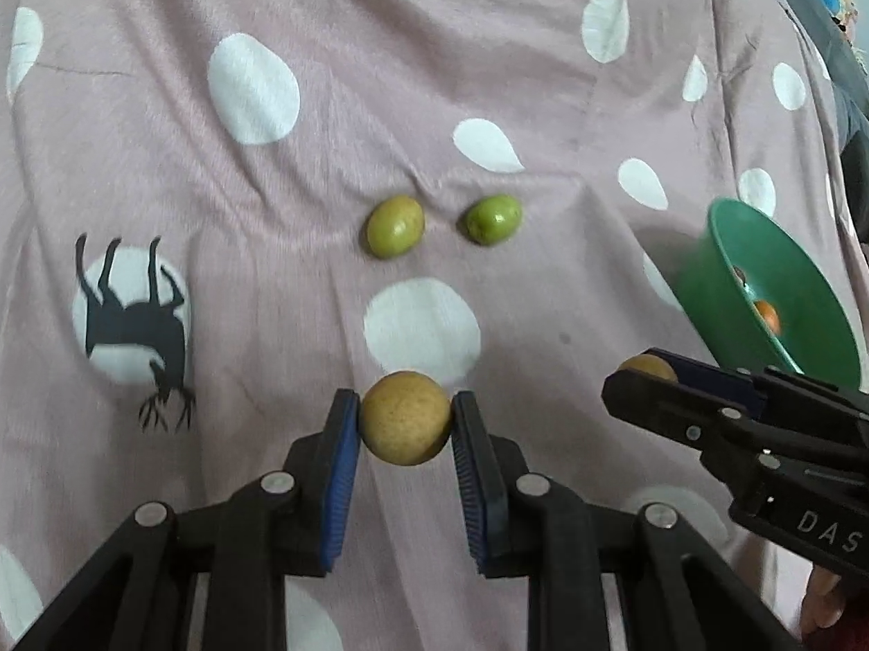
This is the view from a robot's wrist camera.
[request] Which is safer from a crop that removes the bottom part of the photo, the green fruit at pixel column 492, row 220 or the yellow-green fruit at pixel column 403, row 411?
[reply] The green fruit.
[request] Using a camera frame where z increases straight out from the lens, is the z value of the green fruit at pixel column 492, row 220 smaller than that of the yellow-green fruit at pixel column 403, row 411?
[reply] No.
